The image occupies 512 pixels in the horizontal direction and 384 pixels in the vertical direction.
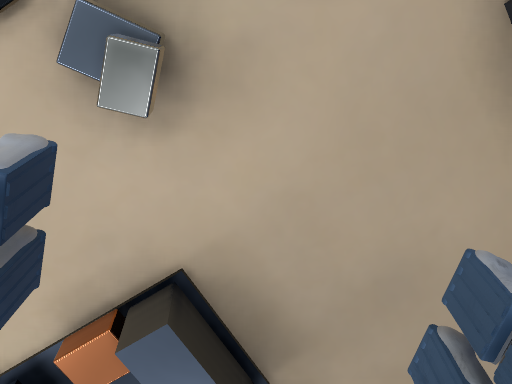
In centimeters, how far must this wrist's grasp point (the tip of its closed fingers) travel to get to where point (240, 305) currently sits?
27.6

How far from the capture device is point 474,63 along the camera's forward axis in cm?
35.7

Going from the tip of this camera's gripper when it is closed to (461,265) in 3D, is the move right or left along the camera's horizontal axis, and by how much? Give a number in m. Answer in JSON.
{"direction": "right", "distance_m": 0.063}

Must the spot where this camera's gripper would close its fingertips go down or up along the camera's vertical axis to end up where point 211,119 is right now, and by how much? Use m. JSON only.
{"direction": "up", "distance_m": 0.075}

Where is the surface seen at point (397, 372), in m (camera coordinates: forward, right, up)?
(0.448, 0.130, -0.165)

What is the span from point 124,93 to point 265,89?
0.342 feet

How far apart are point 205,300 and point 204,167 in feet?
0.376

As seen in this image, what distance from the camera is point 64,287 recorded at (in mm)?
397

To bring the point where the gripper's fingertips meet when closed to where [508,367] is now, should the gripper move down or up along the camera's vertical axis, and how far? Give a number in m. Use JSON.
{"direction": "down", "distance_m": 0.019}

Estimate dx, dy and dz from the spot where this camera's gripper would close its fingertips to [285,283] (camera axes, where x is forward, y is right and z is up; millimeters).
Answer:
(261, 27, -54)

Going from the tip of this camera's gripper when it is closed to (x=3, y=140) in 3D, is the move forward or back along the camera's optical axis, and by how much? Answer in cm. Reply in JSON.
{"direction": "back", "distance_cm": 2.4}

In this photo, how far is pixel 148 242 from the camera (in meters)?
0.388

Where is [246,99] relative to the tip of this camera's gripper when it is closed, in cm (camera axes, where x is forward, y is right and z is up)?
(20.7, -0.5, 8.9)

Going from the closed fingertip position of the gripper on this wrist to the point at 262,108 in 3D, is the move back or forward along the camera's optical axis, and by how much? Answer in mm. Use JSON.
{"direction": "forward", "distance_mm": 210}

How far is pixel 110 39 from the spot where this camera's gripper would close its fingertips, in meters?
0.196

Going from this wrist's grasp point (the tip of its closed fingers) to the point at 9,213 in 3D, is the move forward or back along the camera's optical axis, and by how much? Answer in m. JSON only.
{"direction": "back", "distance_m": 0.035}

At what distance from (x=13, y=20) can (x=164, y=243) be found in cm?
19.0

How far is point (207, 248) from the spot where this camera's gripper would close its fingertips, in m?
0.249

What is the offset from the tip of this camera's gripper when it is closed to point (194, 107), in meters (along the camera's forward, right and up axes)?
(0.206, -0.042, 0.084)

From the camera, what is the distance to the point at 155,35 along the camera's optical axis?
1.023 feet
